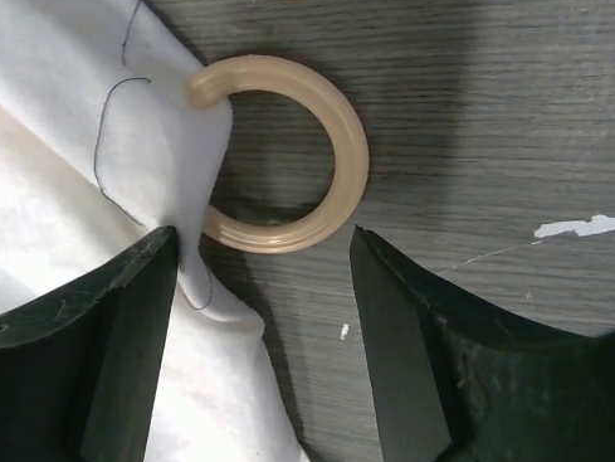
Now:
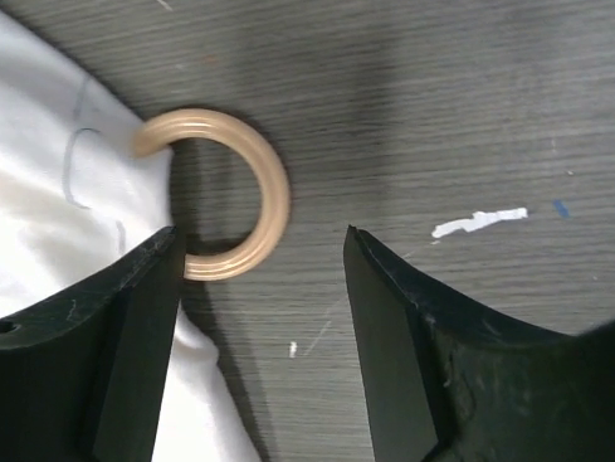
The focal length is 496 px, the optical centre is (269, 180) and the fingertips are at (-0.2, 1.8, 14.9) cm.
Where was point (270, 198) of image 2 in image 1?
[344, 170]
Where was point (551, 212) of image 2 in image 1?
out of view
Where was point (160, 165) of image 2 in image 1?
[216, 121]
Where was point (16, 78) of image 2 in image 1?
[50, 1]
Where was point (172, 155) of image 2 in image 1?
[233, 108]
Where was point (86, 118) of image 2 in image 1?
[133, 57]
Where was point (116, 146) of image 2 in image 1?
[166, 95]
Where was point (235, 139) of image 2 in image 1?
[312, 97]
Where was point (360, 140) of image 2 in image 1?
[466, 113]
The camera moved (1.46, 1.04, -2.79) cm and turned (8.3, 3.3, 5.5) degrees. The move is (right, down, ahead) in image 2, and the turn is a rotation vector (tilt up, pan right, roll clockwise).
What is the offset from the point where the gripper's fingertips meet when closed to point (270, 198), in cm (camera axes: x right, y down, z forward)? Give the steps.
In image 1: (344, 170)
Lens distortion: small
With the camera's turn undone = (344, 170) rotated by (-8.3, -3.3, -5.5) degrees = (318, 236)
Shift in x = 318 - 270 = 48 px
Pixels from centre = 318 - 269 = 49 px
Depth = (focal length * move right - pixels from centre * move ahead) / shift = (496 * 1.46 - 49 * (-2.79)) / 48 = (724.16 - (-136.71)) / 48 = 860.87 / 48 = 17.9 cm
Right of the camera = (x - centre x) * depth / focal length = (270 - 269) * 17.9 / 496 = 0.0 cm
Down from the camera = (y - centre y) * depth / focal length = (198 - 180) * 17.9 / 496 = 0.6 cm
Offset = (right, down, depth) - fingertips = (0.0, 0.6, 17.9) - (-0.2, 1.8, 14.9) = (0.2, -1.2, 3.0) cm
Between the fingers? no
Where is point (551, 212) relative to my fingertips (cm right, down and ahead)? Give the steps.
In image 1: out of view, so can't triangulate
Estimated depth: about 16.2 cm
Right of the camera = (x - centre x) * depth / focal length = (551 - 269) * 16.2 / 496 = 9.2 cm
Down from the camera = (y - centre y) * depth / focal length = (212 - 180) * 16.2 / 496 = 1.0 cm
Offset = (right, down, depth) - fingertips = (9.2, 1.0, 16.2) - (-0.2, 1.8, 14.9) = (9.4, -0.8, 1.3) cm
Between the fingers? no
